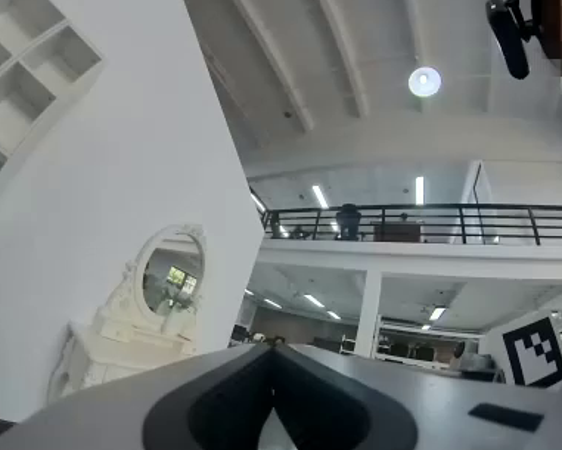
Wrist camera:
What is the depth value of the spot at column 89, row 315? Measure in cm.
About 90cm from the camera.
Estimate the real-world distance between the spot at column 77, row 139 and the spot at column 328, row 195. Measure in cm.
Looks like 616cm.
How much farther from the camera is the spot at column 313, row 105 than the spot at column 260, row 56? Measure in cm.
It's 91cm deeper.
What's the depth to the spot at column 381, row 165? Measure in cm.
496cm from the camera.
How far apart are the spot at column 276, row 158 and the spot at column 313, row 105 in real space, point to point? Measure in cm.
169cm or so.
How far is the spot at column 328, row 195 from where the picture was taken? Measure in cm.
I'd say 651cm.
